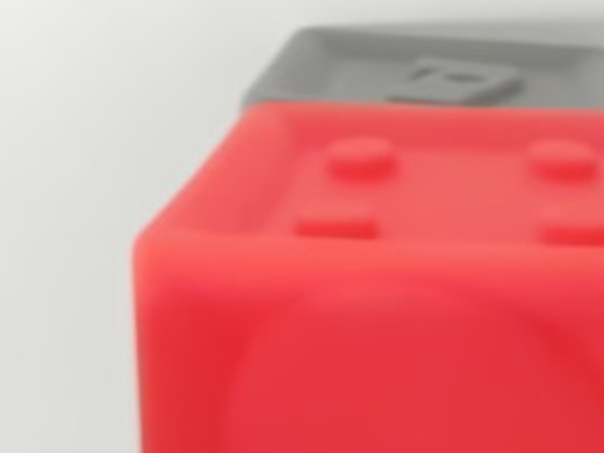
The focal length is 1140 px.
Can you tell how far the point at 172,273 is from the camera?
The depth is 9.8 cm.
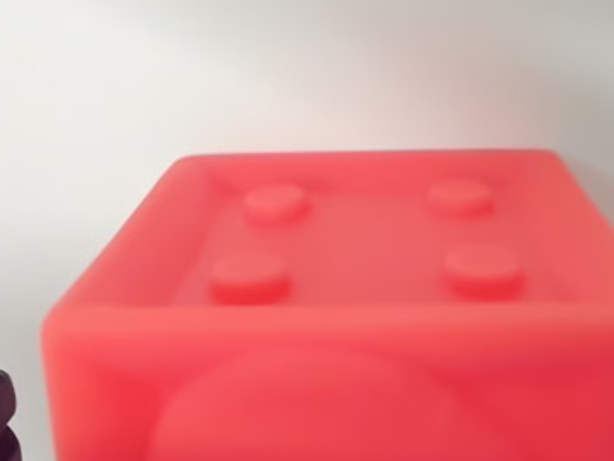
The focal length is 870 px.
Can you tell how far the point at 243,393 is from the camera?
The depth is 7.6 cm.
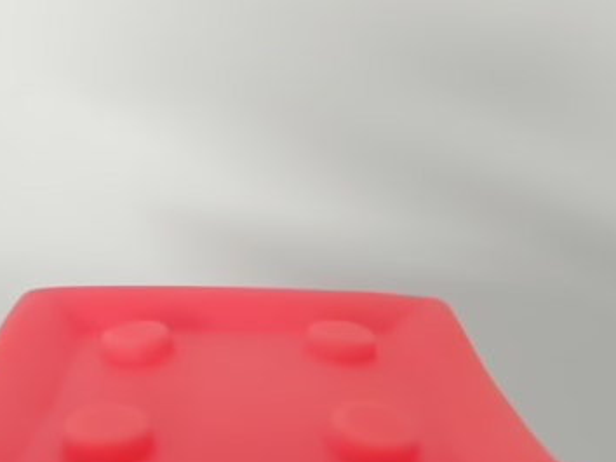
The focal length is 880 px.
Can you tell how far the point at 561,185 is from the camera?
The depth is 18.6 cm.
